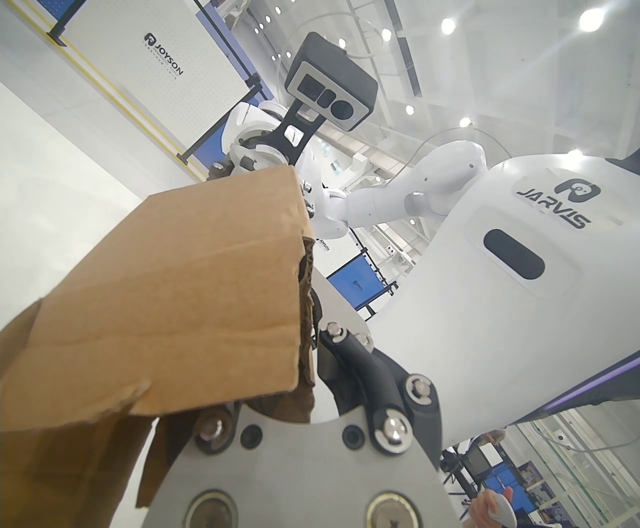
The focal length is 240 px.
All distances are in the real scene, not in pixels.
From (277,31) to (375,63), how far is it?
2857mm

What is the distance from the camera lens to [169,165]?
7.781 ft

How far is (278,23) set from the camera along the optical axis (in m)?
5.551

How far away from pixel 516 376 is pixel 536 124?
16.476ft

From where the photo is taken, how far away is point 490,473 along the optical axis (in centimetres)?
325.9

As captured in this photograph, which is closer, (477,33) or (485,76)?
(477,33)

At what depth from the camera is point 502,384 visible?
23.1 centimetres

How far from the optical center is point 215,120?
95.24 inches

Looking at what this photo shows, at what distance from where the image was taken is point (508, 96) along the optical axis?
11.034 feet

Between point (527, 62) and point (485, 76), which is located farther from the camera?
point (485, 76)

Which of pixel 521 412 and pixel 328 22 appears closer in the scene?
pixel 521 412

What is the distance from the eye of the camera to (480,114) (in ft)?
12.791

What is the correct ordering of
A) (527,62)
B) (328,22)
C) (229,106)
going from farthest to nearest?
1. (328,22)
2. (527,62)
3. (229,106)

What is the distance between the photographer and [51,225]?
12.18 inches

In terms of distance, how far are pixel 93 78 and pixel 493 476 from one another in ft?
23.305

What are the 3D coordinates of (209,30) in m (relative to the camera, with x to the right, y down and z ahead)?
(-0.850, -2.093, 1.960)

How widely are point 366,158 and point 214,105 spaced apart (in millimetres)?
4761

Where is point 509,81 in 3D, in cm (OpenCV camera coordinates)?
(300.1, -274.9, 320.7)

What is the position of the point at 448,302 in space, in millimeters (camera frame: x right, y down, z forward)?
(173, 41, 286)

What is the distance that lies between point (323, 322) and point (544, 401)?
11.23 inches

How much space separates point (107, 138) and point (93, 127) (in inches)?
4.13

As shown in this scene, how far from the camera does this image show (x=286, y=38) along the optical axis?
5751 mm

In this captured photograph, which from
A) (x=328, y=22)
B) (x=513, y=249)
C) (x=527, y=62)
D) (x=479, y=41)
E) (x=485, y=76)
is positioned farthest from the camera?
(x=328, y=22)
